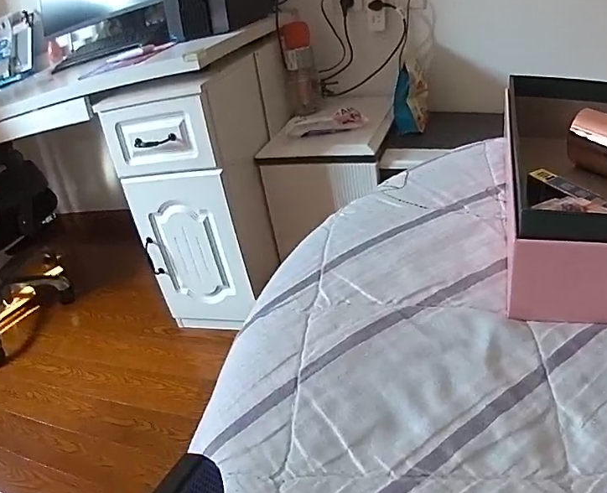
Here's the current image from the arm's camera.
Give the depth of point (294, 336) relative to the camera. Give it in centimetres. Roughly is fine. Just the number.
24

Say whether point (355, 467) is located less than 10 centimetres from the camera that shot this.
Nope.

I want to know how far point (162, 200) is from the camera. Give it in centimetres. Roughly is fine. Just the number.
118

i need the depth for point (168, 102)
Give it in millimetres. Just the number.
1028

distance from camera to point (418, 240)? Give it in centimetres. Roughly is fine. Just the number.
29

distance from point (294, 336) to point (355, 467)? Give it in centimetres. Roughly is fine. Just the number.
8

